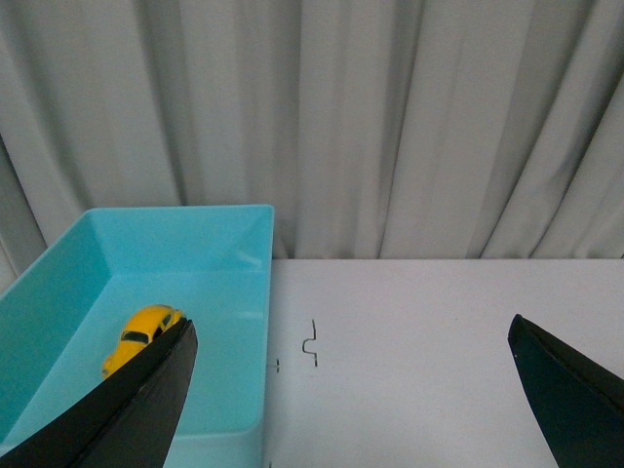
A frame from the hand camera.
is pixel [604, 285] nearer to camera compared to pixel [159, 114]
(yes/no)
No.

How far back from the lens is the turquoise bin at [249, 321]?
18.2 inches.

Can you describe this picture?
A yellow toy car sits inside a turquoise bin on a white table, with a grey curtain behind it and two dark gripper fingers in the foreground.

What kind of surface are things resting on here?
A white tabletop

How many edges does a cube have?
A cube has twelve edges.

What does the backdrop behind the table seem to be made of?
Grey fabric

